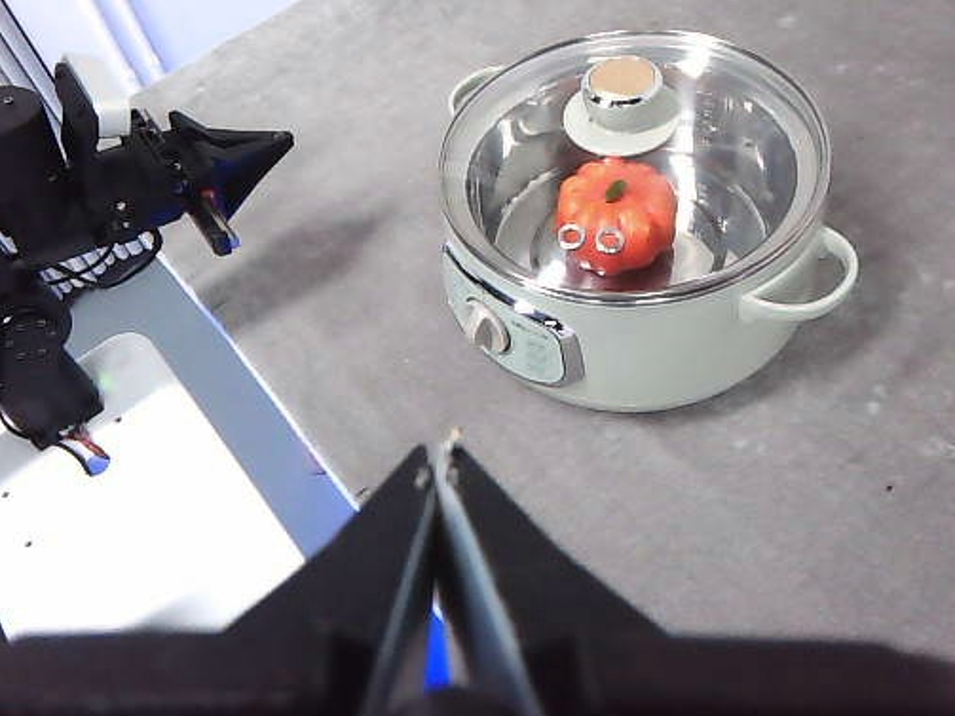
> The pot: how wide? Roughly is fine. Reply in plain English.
The pot is approximately 238 mm in width.
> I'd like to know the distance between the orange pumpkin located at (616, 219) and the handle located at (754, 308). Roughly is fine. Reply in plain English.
A string stretched from the orange pumpkin located at (616, 219) to the handle located at (754, 308) would measure 113 mm.
